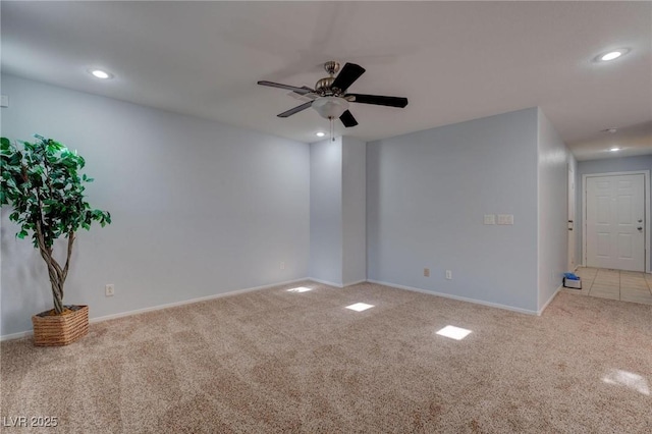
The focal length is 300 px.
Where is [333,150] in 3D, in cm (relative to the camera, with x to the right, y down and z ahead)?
(13, -110, 496)

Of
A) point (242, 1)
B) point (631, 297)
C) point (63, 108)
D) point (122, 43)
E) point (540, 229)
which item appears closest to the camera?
point (242, 1)

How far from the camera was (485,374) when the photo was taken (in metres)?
2.20

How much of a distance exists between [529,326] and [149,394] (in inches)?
137

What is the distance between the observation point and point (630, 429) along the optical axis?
5.41 feet

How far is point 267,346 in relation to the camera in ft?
8.71

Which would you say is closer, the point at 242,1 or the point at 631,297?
the point at 242,1

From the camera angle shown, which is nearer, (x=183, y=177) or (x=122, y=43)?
(x=122, y=43)

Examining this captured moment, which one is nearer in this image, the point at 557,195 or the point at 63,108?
the point at 63,108

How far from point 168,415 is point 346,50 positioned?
8.92ft

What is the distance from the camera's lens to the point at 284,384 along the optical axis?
81.7 inches

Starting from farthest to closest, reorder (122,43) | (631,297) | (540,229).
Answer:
(631,297) → (540,229) → (122,43)

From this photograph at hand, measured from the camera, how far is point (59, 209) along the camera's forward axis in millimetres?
2666

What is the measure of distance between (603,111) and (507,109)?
1.18 meters

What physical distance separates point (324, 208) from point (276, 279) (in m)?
1.42

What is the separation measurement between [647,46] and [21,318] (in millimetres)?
5761

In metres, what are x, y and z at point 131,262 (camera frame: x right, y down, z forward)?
(-2.24, 0.52, 3.46)

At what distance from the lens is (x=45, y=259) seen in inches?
105

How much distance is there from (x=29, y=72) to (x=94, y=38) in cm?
116

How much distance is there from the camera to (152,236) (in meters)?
3.62

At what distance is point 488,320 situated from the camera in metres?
3.31

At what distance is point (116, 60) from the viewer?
249cm

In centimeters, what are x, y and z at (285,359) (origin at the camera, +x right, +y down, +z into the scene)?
(-33, 116, 244)
